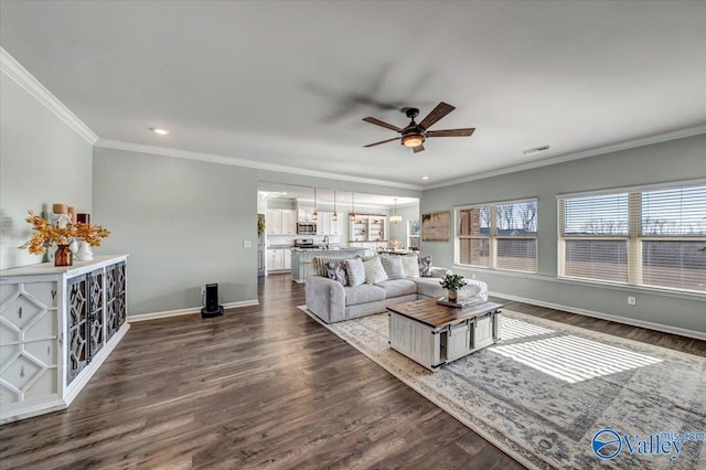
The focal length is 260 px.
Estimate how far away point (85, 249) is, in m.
2.854
